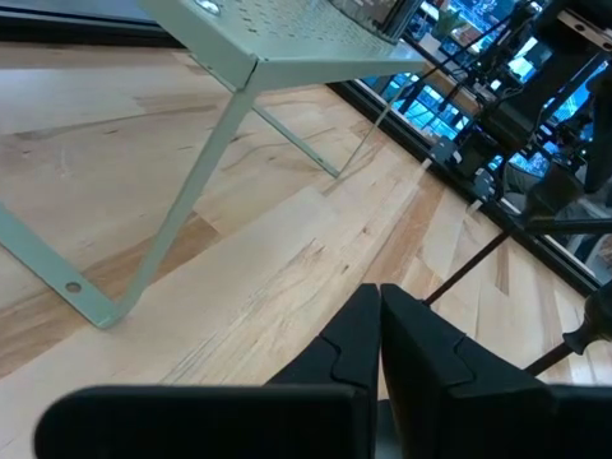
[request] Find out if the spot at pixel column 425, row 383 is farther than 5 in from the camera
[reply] no
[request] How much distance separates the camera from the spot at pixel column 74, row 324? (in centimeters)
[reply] 21.5 cm
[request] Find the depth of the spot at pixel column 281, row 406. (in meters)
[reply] 0.035 m
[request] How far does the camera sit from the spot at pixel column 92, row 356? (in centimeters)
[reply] 20.8 cm
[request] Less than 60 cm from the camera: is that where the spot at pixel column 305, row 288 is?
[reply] yes
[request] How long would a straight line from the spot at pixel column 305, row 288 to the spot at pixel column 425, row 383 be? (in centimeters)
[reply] 24.8 cm
